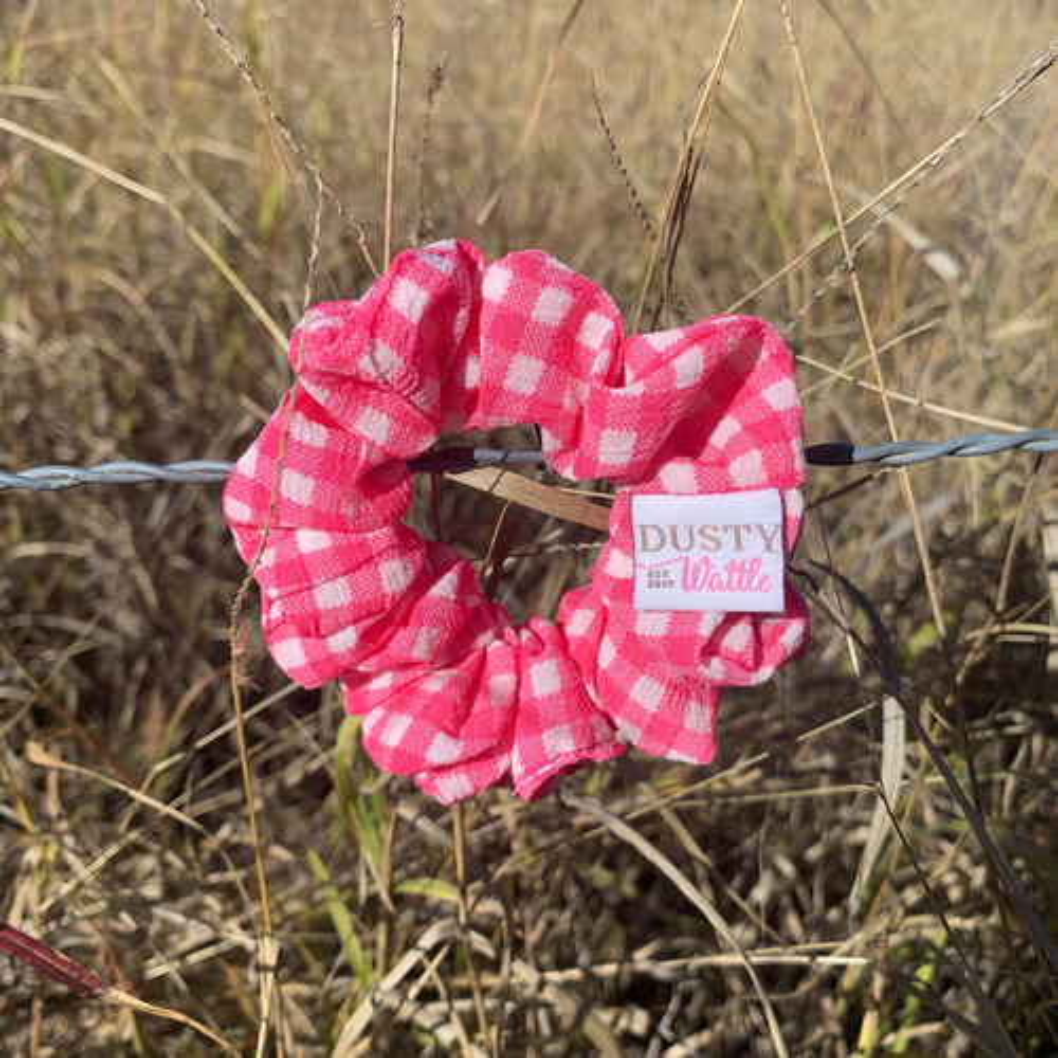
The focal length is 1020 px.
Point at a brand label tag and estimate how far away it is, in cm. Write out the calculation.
Location: (709, 553)
Edge pixels: (635, 551), (783, 555)
Size in the image = √((783 - 635)² + (555 - 551)²) = 148 px
Real size ≈ 2.9 cm
Distance from the camera = focal length × real size / size in the image = 1020 × 2.9 / 148 = 20.0 cm
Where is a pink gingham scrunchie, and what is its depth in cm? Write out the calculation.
Location: (432, 593)
Edge pixels: (309, 686), (750, 318)
Size in the image = √((750 - 309)² + (686 - 318)²) = 574 px
Real size ≈ 11.5 cm
Distance from the camera = focal length × real size / size in the image = 1020 × 11.5 / 574 = 20.4 cm
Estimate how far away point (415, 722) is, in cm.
21.5
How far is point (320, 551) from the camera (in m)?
0.203
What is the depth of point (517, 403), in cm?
20.0
